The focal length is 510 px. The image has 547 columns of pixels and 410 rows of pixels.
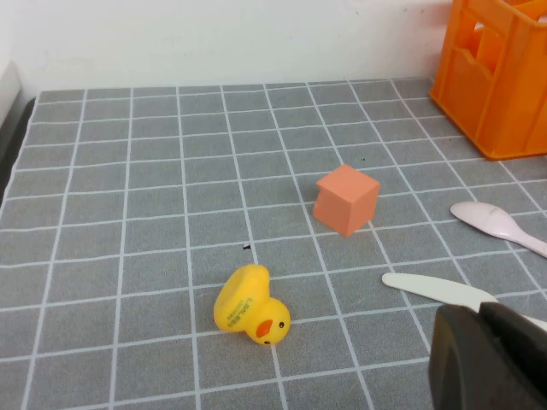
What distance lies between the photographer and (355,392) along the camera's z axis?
12.05 inches

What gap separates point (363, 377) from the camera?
1.028 feet

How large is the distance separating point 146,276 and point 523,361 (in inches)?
12.28

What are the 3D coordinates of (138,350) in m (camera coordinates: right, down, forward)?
(-0.083, 0.087, 0.324)

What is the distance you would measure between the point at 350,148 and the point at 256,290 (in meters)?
0.231

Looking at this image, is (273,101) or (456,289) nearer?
(456,289)

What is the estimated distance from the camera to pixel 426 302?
358mm

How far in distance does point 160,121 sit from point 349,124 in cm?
19.5

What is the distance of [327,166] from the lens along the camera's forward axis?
0.475 meters

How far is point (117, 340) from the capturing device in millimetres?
330

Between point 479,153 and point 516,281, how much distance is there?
0.531 ft

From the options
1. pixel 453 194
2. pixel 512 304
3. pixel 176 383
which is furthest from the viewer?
pixel 453 194

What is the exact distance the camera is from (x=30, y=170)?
463mm

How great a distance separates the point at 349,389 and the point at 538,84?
301 millimetres

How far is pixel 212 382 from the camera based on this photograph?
12.15 inches

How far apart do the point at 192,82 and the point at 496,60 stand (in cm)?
31.6

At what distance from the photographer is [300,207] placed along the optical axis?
43.1cm

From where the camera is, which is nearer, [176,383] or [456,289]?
[176,383]

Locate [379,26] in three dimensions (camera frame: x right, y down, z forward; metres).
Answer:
(0.119, -0.204, 0.572)

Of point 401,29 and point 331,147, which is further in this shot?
point 401,29

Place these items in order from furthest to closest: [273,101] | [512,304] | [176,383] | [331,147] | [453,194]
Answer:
[273,101]
[331,147]
[453,194]
[512,304]
[176,383]

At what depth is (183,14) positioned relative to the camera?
21.29 inches

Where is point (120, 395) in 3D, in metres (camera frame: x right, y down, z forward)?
(-0.087, 0.107, 0.301)
